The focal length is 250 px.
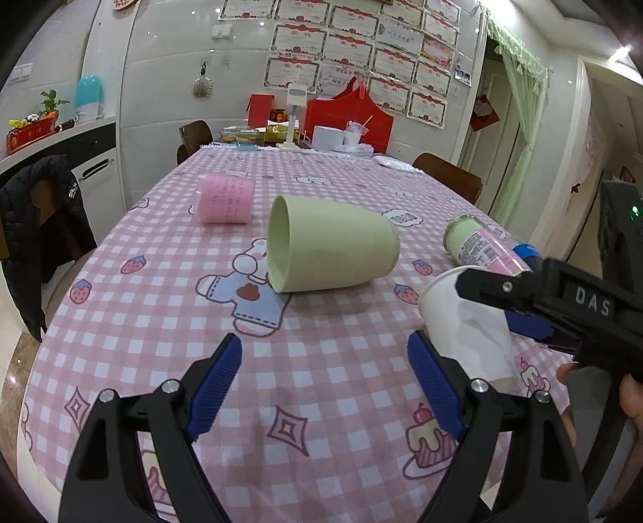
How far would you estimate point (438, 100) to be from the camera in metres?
1.137

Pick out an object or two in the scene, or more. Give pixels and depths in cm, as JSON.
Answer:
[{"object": "pale green cup", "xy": [330, 245], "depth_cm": 17.2}, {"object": "pink cup", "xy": [225, 198], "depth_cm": 25.4}]

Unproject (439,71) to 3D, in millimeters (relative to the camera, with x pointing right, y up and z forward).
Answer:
(696, 1186, 1012)

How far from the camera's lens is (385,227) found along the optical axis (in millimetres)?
201

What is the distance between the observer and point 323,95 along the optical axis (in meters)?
1.054

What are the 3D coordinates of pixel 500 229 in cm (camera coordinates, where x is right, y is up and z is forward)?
(46.2, 10.3, 52.1)

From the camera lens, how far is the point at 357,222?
0.612ft

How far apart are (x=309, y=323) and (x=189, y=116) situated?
1309 mm

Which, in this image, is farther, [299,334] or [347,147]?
[347,147]

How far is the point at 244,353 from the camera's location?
0.503 feet

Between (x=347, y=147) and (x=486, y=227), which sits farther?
(x=347, y=147)

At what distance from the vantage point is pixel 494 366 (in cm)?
11.1

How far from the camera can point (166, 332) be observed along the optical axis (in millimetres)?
149

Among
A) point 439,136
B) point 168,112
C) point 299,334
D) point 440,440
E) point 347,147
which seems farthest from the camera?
point 439,136

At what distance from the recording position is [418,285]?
25.5 cm

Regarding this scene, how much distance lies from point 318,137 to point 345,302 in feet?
2.741

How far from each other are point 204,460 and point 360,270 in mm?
171

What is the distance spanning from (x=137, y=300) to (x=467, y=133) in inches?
104.55
